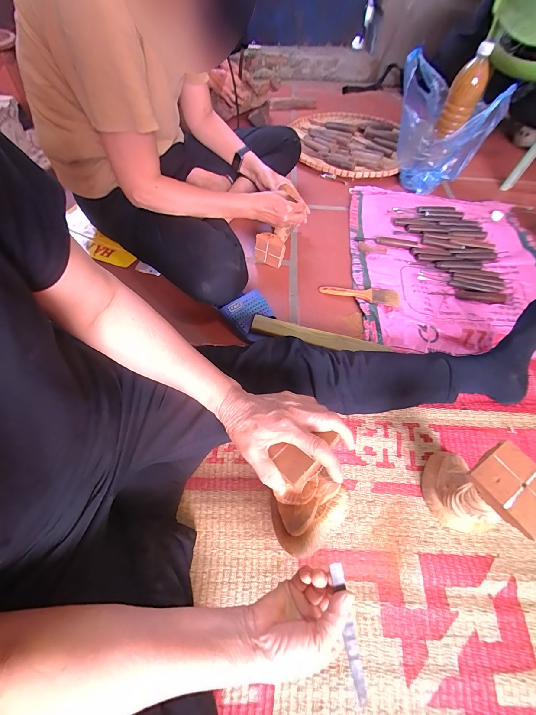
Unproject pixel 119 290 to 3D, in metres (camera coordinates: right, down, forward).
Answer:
(-0.171, -0.076, 0.344)

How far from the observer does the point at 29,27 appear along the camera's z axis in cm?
46.0

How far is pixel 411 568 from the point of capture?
419 mm

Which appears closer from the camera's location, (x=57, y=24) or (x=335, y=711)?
(x=335, y=711)

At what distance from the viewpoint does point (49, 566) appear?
29.7 cm

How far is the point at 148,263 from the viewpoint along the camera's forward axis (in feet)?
2.26

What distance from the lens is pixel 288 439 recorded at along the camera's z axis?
12.79 inches

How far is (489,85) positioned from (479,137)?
0.364 ft

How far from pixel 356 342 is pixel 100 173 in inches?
24.50

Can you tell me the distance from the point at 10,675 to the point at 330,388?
0.42 m

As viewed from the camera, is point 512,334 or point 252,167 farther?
point 252,167

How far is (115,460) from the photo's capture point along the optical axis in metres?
0.35

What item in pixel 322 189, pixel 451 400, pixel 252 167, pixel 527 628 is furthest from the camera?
pixel 322 189

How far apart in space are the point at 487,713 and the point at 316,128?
4.852ft

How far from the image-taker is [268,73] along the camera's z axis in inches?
51.82

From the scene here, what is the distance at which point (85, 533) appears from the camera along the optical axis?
0.32m

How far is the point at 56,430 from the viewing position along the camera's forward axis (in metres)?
0.25

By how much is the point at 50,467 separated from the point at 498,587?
565 millimetres

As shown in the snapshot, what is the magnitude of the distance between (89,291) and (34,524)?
0.21 m

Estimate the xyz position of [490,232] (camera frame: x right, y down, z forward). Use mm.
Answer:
(597, -336, 803)

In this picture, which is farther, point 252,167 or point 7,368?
point 252,167

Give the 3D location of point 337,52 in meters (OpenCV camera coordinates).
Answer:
(0.295, -1.287, 1.265)

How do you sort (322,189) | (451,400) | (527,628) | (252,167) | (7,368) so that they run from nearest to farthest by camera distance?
(7,368)
(527,628)
(451,400)
(252,167)
(322,189)
